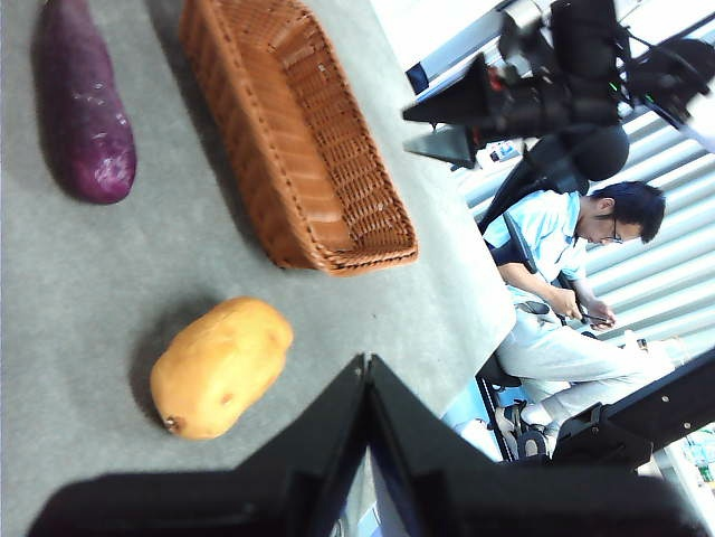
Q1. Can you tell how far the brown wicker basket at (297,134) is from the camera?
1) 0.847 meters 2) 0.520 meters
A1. 2

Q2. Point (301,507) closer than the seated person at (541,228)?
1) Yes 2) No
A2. 1

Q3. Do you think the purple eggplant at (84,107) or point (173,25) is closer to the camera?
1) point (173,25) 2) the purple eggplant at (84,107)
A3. 2

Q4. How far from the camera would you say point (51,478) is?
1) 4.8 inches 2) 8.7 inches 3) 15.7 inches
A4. 2

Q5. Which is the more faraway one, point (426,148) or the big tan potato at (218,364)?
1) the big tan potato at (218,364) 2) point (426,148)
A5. 2

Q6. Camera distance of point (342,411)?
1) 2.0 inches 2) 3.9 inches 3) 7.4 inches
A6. 2

